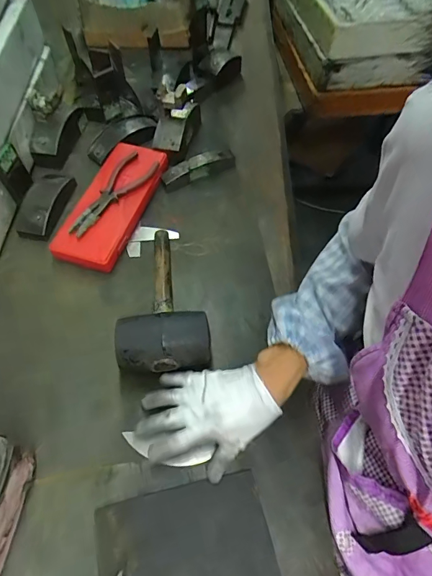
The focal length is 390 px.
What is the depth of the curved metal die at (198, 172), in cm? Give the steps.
Endpoints: (161, 182), (233, 155)
Actual size ≈ 13.5 cm
Apparent size = √((233 − 161)² + (182 − 155)²) = 77 px
Depth = focal length × actual size ÷ apparent size = 390 × 13.5 ÷ 77 = 68.4 cm
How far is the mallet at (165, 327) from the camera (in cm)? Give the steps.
Endpoints: (162, 229), (162, 374)
Actual size ≈ 20.0 cm
Apparent size = 374 − 229 = 145 px
Depth = focal length × actual size ÷ apparent size = 390 × 20.0 ÷ 145 = 53.8 cm
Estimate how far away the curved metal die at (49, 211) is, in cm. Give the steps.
Endpoints: (59, 174), (25, 238)
Actual size ≈ 11.8 cm
Apparent size = √((59 − 25)² + (238 − 174)²) = 72 px
Depth = focal length × actual size ÷ apparent size = 390 × 11.8 ÷ 72 = 63.9 cm
